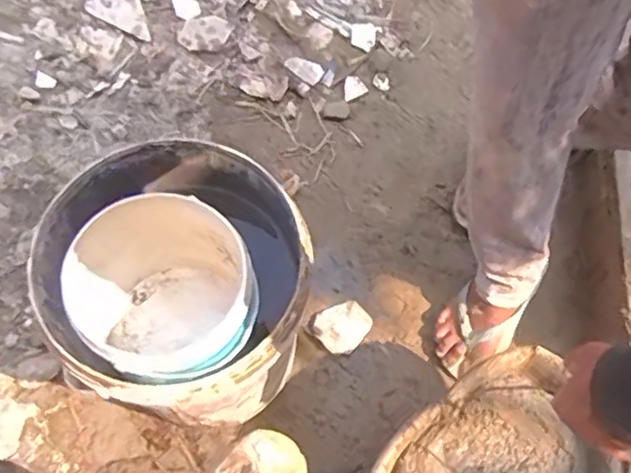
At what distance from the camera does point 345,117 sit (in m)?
1.25

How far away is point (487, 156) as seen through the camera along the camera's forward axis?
709mm

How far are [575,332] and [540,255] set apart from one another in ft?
0.50

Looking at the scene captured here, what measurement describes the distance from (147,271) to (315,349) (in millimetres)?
328

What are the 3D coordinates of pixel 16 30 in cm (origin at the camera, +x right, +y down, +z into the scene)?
(-58.5, -40.1, 130.9)

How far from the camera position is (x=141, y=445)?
3.201ft

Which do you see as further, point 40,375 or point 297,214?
point 40,375

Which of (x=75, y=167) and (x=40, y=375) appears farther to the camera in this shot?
(x=75, y=167)

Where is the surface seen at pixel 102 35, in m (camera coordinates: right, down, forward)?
(-0.418, -0.391, 1.309)

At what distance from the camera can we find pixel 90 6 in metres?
1.33

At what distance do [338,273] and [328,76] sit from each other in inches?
16.43

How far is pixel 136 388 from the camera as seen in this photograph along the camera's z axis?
2.202ft

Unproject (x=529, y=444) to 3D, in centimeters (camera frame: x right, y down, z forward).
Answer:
(26.9, 26.2, 79.2)

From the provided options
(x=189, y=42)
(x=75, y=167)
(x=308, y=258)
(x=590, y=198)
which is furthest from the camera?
(x=189, y=42)

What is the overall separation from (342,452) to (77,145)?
728 mm

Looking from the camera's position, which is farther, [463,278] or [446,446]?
[463,278]

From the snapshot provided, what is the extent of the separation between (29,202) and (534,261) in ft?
2.81

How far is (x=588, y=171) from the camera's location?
1073 mm

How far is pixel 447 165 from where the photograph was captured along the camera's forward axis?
47.08 inches

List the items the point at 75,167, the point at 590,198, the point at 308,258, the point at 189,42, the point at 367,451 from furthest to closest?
the point at 189,42, the point at 75,167, the point at 590,198, the point at 367,451, the point at 308,258

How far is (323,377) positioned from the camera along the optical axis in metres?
1.01

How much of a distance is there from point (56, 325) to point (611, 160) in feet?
2.77

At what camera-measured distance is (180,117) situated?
1235 mm
